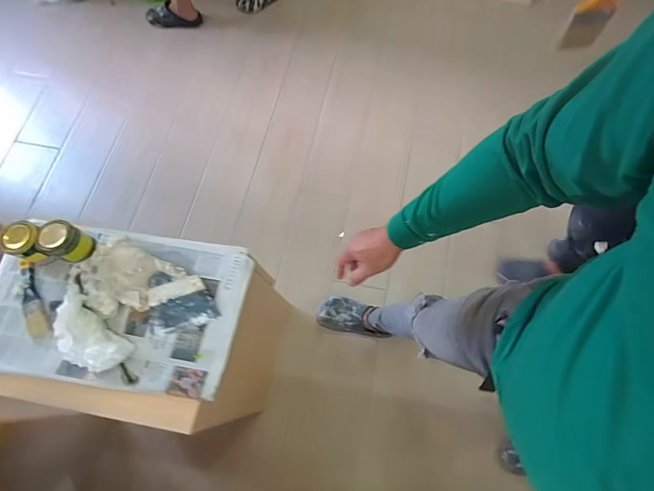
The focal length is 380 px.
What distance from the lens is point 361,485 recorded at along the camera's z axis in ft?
3.593

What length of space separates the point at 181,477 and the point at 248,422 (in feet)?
0.795

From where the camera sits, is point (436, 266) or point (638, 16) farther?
point (436, 266)

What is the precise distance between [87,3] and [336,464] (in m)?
2.360

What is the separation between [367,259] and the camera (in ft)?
2.000

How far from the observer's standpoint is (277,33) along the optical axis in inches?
76.60

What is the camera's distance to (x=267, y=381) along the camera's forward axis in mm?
1223

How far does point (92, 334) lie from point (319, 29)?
1.797m

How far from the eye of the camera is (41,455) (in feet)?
3.625

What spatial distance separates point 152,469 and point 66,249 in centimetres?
75.5

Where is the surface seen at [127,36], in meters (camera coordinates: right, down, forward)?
(-0.932, -0.994, 1.913)

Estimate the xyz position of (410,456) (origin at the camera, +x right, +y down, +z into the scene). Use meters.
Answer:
(0.253, 0.625, 1.087)

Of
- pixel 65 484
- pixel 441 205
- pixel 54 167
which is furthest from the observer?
pixel 54 167

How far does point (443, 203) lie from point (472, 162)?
66 mm

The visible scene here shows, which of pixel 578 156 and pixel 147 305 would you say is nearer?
pixel 578 156

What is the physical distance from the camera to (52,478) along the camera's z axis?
1.107 m

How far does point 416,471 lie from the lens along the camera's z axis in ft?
3.498

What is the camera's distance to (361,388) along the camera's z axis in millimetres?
1218

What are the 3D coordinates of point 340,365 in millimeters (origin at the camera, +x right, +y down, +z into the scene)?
(54, 403, 1263)

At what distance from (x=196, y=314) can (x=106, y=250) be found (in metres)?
0.235

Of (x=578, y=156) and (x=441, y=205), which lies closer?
(x=578, y=156)

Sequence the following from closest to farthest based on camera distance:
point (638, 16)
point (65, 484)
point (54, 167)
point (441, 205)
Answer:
point (441, 205)
point (638, 16)
point (65, 484)
point (54, 167)

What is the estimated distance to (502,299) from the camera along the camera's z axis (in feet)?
1.855
